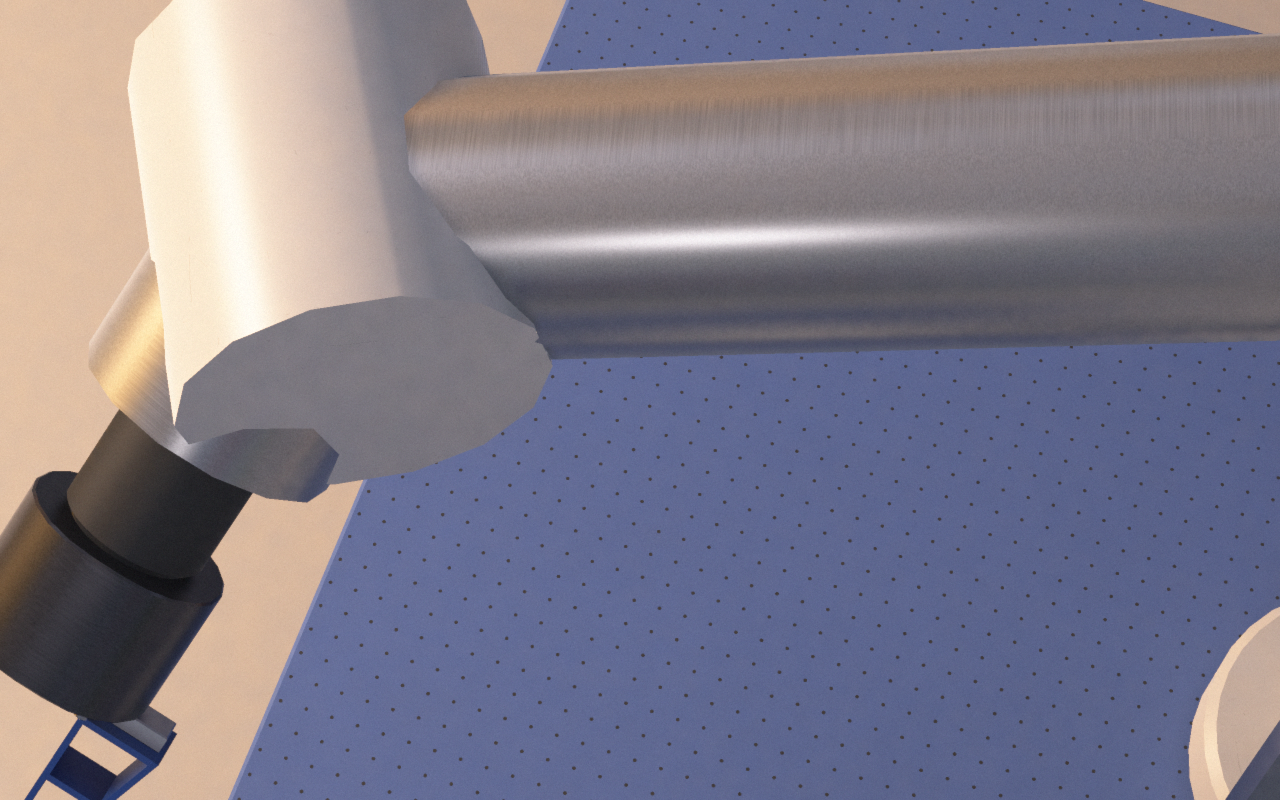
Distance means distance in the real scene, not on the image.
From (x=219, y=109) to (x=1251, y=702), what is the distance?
1.649 feet

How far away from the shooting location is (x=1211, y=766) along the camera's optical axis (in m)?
1.007

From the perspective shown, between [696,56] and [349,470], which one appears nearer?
[349,470]

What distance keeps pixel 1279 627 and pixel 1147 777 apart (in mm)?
79

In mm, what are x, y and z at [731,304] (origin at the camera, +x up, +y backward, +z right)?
(25, -696, 24)

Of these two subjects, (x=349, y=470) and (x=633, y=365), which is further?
(x=633, y=365)

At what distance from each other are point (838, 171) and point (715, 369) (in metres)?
0.442

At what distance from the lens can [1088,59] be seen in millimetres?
681

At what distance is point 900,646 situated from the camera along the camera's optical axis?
1.061 m

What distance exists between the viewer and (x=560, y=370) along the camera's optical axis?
43.90 inches

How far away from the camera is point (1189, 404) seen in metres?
1.117

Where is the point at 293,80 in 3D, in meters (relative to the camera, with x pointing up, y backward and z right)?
(0.087, -0.712, -0.094)

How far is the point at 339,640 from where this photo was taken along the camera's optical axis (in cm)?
105.4

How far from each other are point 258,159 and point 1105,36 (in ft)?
1.973

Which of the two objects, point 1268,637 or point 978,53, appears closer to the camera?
point 978,53

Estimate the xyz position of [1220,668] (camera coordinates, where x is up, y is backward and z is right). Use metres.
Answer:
(-0.105, -1.026, 0.227)

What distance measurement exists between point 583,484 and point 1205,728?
27.0 cm

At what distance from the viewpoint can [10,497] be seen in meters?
1.912

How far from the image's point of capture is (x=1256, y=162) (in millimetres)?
654

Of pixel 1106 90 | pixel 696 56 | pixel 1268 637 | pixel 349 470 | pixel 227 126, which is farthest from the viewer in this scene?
pixel 696 56

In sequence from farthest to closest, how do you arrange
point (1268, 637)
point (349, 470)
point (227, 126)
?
point (1268, 637)
point (349, 470)
point (227, 126)

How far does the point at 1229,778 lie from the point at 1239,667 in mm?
46

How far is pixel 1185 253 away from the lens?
66.2 cm
